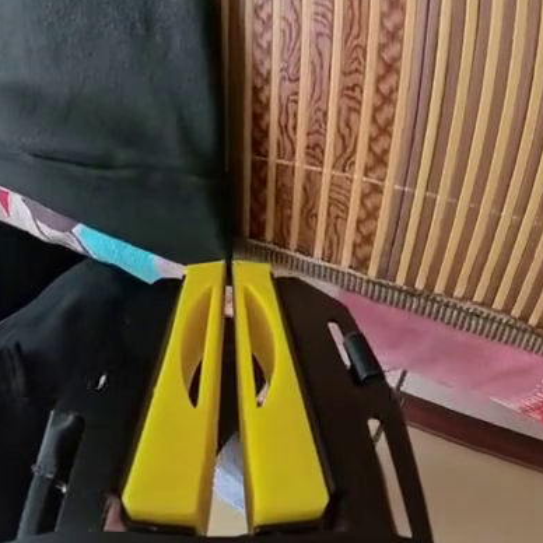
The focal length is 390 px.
distance camera pixel (444, 220)
No need to be exact. Reply in plain English.
Around 14 cm.
Could you estimate how far pixel (406, 84) is from the camera? No need to be exact. Reply in plain English.
Around 12 cm.
Can you tell if pixel (206, 38) is closer to the camera than pixel (14, 69)? Yes or no?
yes
